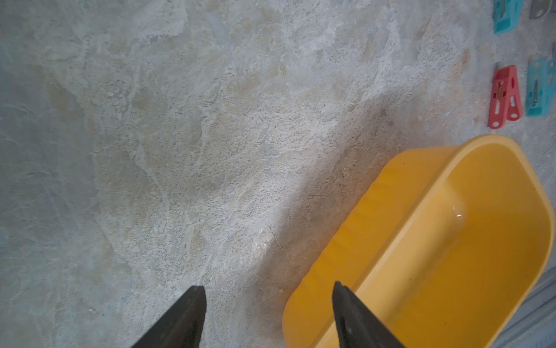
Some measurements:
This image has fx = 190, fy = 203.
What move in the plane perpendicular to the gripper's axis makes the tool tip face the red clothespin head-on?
Right by 0.24 m, up by 0.07 m
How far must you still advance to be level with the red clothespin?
Approximately 0.16 m
